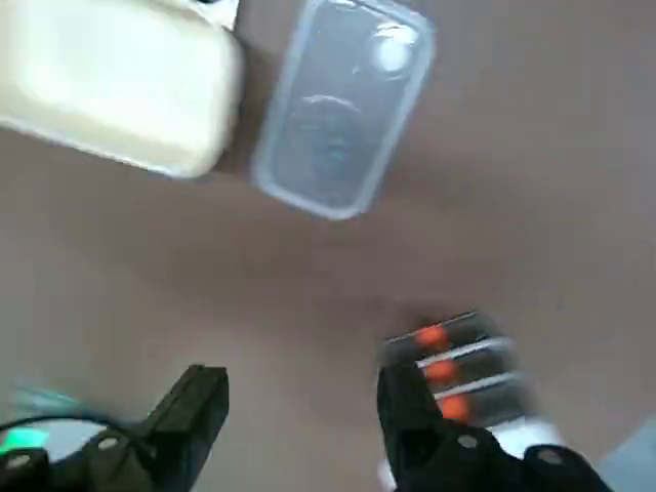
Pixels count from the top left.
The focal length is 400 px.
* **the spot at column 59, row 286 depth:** 46.9 cm
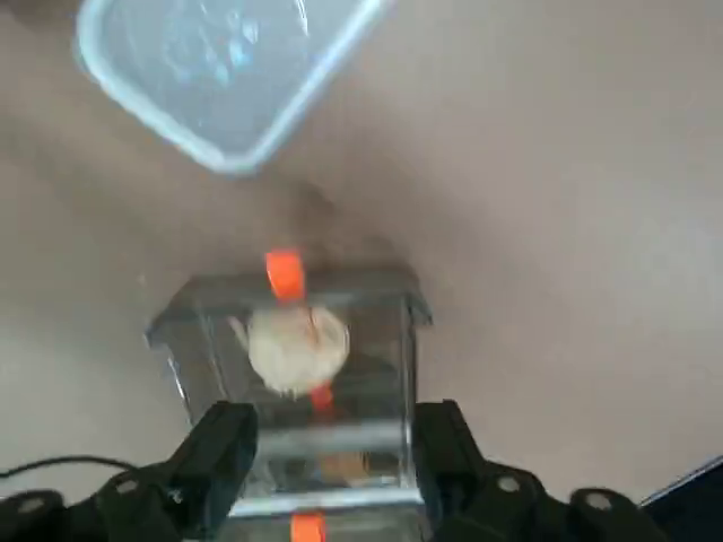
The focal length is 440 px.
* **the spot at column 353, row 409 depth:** 29.4 cm
